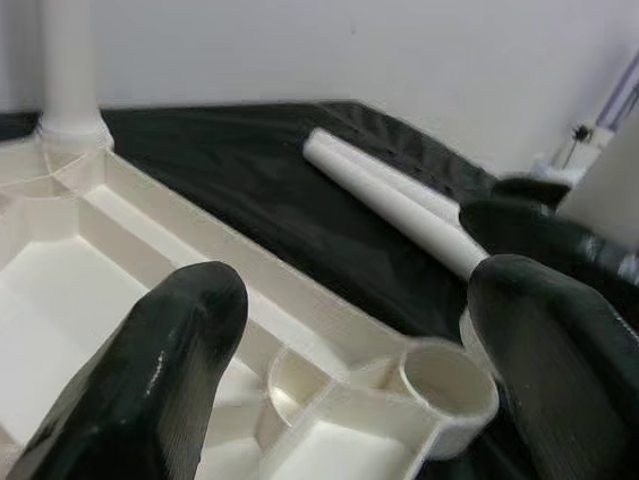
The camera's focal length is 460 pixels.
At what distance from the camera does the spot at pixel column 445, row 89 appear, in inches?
About 34.4 inches.
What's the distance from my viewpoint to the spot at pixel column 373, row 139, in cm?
About 59.9 centimetres.
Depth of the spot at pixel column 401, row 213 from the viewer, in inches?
About 15.8 inches.
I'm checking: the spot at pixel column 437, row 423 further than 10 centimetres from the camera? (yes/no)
Yes.
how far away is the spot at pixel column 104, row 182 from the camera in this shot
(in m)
About 0.312 metres.
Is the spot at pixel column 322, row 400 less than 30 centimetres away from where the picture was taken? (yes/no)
Yes.
